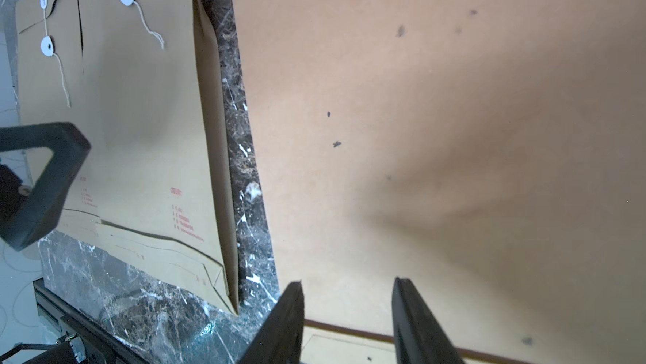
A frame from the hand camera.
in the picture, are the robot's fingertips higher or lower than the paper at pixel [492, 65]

The robot's fingertips are lower in the picture.

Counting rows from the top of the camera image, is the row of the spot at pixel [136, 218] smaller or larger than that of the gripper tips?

The row number is smaller for the spot at pixel [136, 218].

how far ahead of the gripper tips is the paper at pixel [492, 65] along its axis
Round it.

About 4 centimeters along the axis.

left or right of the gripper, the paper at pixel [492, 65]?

Pretty sure it's right.

